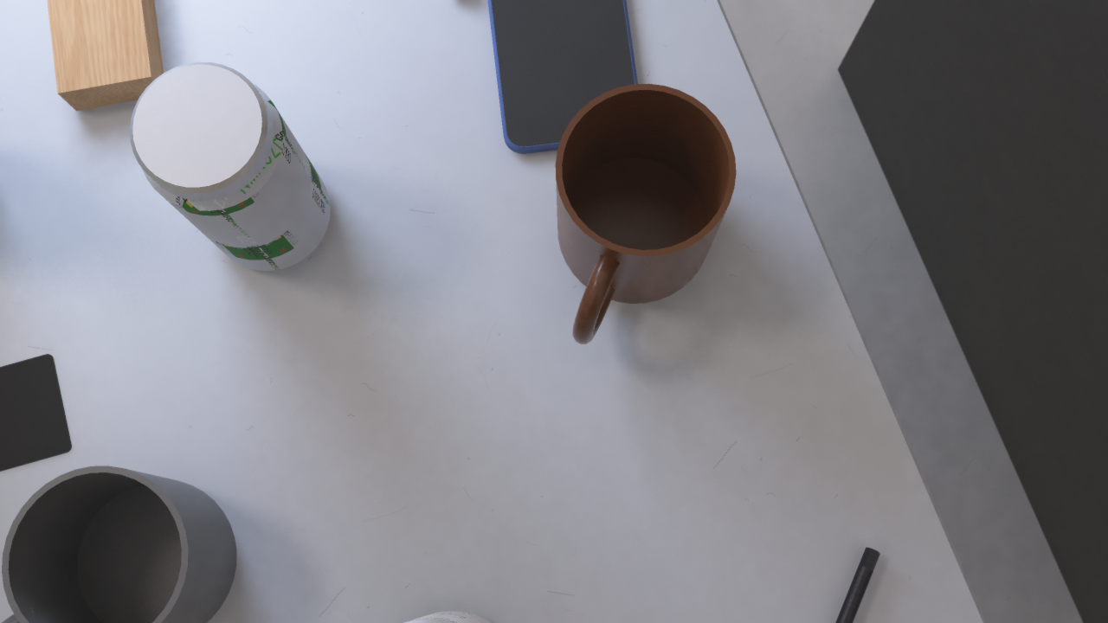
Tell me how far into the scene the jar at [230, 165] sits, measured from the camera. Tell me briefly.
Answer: About 21.2in from the camera.
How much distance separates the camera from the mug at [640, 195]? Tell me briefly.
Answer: Its depth is about 26.5in.
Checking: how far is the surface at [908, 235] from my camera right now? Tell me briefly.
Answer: It's roughly 60.8in from the lens.
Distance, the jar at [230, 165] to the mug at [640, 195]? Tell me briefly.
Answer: My estimate is 9.0in.
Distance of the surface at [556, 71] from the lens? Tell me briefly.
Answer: 27.0in.
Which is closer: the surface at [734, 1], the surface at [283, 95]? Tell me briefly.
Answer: Going with the surface at [283, 95].
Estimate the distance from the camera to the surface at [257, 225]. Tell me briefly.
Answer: Somewhere near 23.2in.
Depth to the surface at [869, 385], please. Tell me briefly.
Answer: It's 25.8in away.
